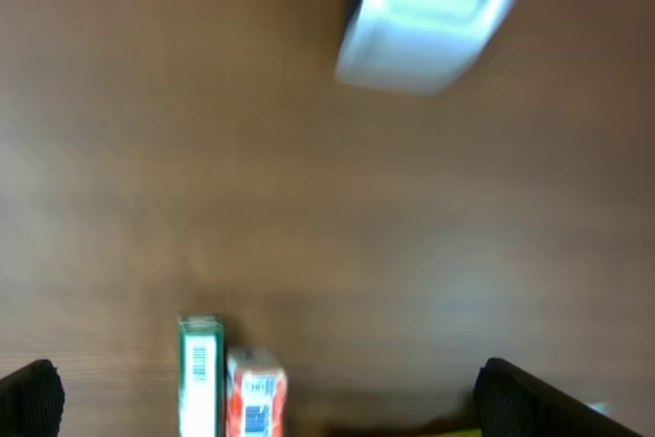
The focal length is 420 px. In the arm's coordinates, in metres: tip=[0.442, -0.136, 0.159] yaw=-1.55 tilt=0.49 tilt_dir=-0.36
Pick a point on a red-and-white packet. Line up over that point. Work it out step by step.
Red-and-white packet: pixel (257, 379)
Spot straight below the gripper: (215, 288)
Error right in the image ≈ 0.018 m
Error up in the image ≈ -0.039 m
Image right, in the arm's axes = (cos(yaw), sin(yaw)) = (cos(-1.55), sin(-1.55)) = (0.021, -1.000)
Image up, in the arm's axes = (-sin(yaw), cos(yaw)) = (1.000, 0.021)
Move = error right * image right + error up * image up = 0.018 * (0.021, -1.000) + (-0.039) * (1.000, 0.021) = (-0.039, -0.019) m
Goal = tip + move = (0.442, -0.136) + (-0.039, -0.019) = (0.403, -0.155) m
Distance to move = sqrt((-0.039)^2 + (-0.019)^2) = 0.043 m
Lined up before moving (within 0.02 m)? 0.043 >= 0.02, so no
